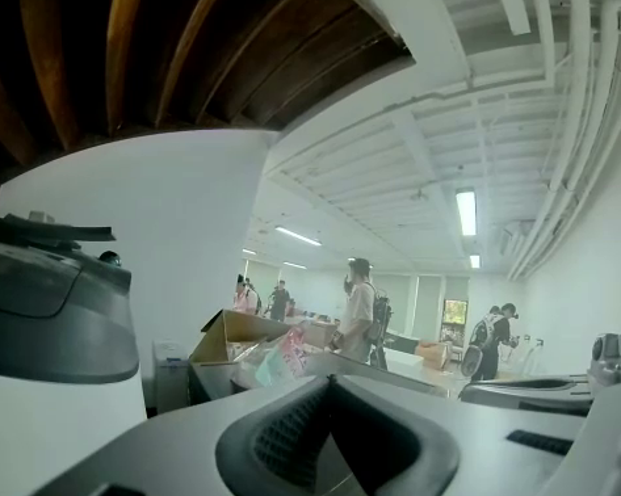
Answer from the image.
distance camera pixel (212,284)
Options: 0.7 m | 0.3 m | 3.0 m | 1.4 m
Answer:
1.4 m
distance camera pixel (401,103)
Options: 1.1 m | 2.1 m | 0.4 m | 0.6 m
Answer:
1.1 m
distance camera pixel (267,192)
Options: 1.8 m | 1.0 m | 3.2 m
Answer:
3.2 m
distance camera pixel (380,184)
Options: 1.3 m | 0.7 m | 2.5 m | 4.9 m
Answer:
2.5 m
distance camera pixel (414,143)
Options: 3.0 m | 6.1 m | 0.7 m | 1.5 m
Answer:
1.5 m
distance camera pixel (267,146)
Options: 0.8 m | 1.8 m
Answer:
1.8 m
From this vantage point, how far off is pixel (168,156)?
Options: 0.5 m | 1.9 m | 0.8 m | 1.2 m
Answer:
1.2 m
what is distance between pixel (401,103) and pixel (212,284)
Options: 3.6 m | 1.9 m
Answer:
1.9 m
